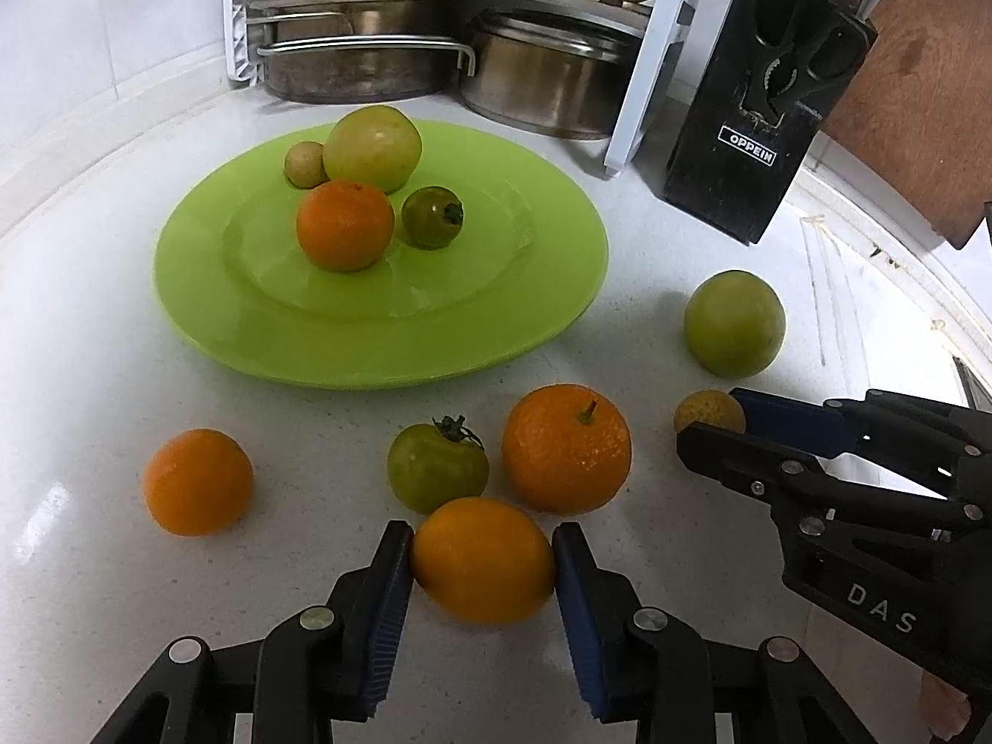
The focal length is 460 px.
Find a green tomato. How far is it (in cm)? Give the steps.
Pixel: (435, 466)
Edge pixels: (388, 481), (483, 446)
Span in pixels = √((483 - 388)² + (481 - 446)²) = 101 px
Actual span ≈ 2.9 cm
Depth = focal length · actual span / span in pixels = 460 · 2.9 / 101 = 13.2 cm
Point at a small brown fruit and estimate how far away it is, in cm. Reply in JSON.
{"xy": [305, 163], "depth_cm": 20.1}
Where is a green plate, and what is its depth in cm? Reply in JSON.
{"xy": [548, 263], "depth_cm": 19.3}
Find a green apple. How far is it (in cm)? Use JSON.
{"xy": [733, 322], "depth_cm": 16.6}
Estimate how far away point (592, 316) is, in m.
0.198
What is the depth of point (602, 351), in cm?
18.7
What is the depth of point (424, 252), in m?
0.197
